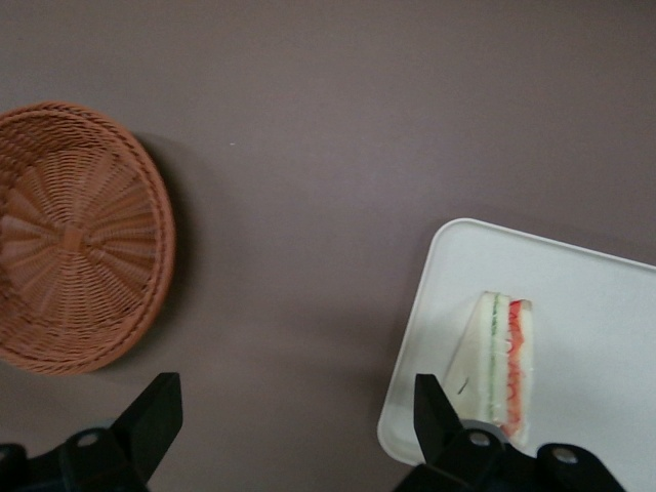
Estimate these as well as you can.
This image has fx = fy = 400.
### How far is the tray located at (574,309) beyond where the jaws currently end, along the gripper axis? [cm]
22.5

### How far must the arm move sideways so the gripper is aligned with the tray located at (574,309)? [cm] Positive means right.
25.6

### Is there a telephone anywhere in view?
No, there isn't.

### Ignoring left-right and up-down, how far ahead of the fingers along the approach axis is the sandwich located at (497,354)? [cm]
17.9

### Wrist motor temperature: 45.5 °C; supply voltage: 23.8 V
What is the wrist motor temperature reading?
45.5 °C

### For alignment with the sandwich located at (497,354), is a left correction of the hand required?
no

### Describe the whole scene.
A round, reddish-brown woven basket sits empty at the left on a plain grey-brown surface. At the right is a white tray with a wedge-shaped sandwich on it, showing green and red layers. Two black gripper fingers reach in from the bottom edge.

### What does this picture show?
It shows an empty wicker basket and a white tray holding a sandwich wedge, with black gripper fingers at the bottom.

